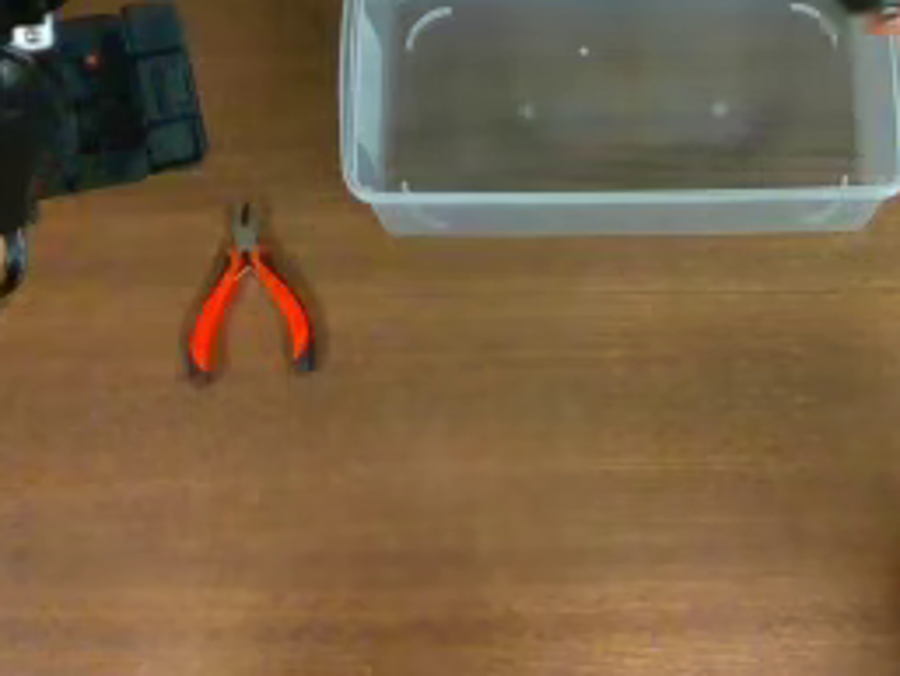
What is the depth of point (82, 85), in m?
0.605
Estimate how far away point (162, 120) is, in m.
0.632
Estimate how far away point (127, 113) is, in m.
0.609
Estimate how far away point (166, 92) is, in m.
0.631
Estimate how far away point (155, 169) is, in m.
0.633
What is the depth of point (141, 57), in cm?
63.4
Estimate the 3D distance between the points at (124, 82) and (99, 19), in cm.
2.5
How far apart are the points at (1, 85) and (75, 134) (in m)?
0.104
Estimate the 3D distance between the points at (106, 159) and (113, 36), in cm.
4.7
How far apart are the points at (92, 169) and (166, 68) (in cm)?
5.0
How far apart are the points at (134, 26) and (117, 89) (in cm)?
3.5
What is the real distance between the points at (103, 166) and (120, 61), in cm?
4.1
